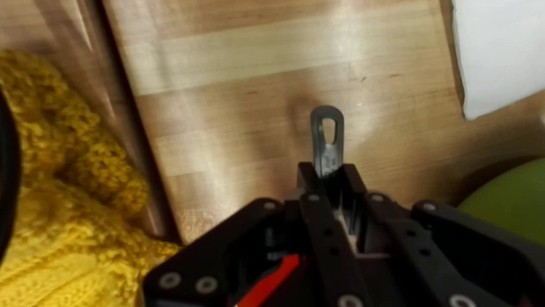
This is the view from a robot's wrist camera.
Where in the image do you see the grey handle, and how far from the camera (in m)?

column 329, row 149, 0.156 metres

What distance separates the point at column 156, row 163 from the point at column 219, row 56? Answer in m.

approx. 0.073 metres

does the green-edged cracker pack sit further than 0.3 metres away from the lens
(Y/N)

I don't see a green-edged cracker pack.

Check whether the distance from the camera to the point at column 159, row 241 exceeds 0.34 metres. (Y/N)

N

